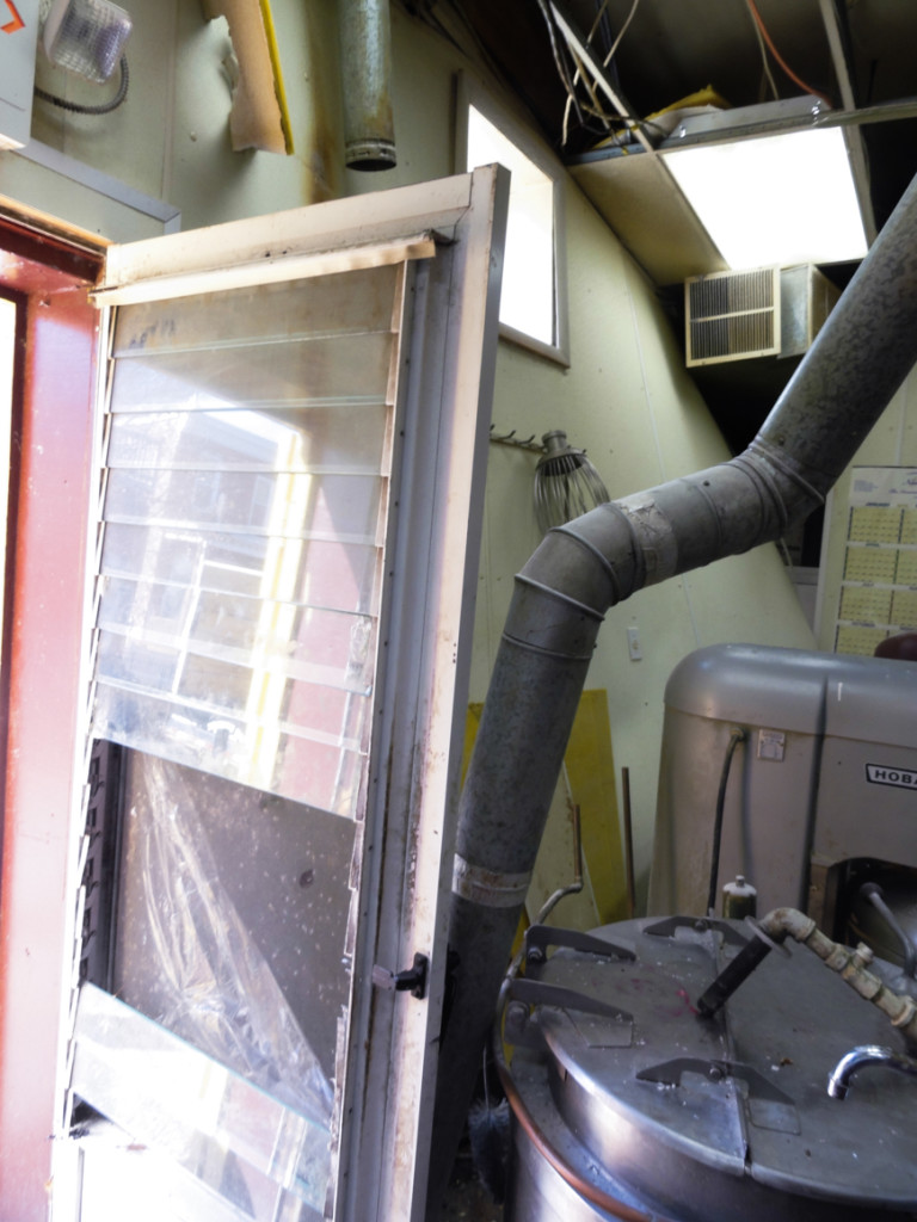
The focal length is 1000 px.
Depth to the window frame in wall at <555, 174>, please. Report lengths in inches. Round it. It's about 124 inches away.
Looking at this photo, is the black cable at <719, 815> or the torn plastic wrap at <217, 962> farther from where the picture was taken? The more distant is the black cable.
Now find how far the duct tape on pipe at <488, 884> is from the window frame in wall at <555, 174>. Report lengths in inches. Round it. Approximately 93 inches.
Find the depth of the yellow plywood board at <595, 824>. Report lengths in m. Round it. Around 3.01 metres.
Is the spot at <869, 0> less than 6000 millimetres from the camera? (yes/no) Yes.
